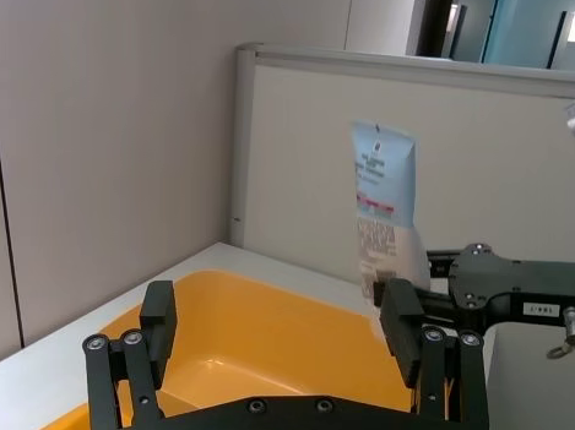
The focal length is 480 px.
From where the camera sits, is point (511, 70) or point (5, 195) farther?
point (511, 70)

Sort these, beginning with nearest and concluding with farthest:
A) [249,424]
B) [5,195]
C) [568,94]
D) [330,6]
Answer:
[249,424], [5,195], [568,94], [330,6]

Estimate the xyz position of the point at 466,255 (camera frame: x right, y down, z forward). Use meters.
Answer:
(0.131, 0.030, 0.360)

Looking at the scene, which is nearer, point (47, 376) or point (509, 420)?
point (47, 376)

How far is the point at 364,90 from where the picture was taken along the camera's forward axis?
0.768m

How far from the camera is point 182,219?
2.685 feet

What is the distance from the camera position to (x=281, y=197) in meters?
0.890

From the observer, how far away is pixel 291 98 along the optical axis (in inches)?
32.47

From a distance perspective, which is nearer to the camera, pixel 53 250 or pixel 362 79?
pixel 53 250

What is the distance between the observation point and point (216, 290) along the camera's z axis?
0.550m

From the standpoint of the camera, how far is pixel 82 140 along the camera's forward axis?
56.2 centimetres

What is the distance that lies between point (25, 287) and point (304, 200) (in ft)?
1.583

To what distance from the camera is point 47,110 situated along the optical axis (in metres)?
0.507

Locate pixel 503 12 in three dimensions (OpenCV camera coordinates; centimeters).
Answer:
(113.4, -106.3, 263.7)

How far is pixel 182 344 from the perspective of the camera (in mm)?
536

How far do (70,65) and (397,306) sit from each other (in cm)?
49.0

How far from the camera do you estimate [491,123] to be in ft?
2.300

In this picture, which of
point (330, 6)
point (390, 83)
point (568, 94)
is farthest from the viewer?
point (330, 6)

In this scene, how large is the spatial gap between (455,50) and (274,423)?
2903mm

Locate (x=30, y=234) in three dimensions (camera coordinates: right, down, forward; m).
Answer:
(-0.288, 0.022, 0.524)

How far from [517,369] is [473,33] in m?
2.318

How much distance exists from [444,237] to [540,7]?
2339mm

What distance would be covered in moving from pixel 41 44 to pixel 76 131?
0.102 m
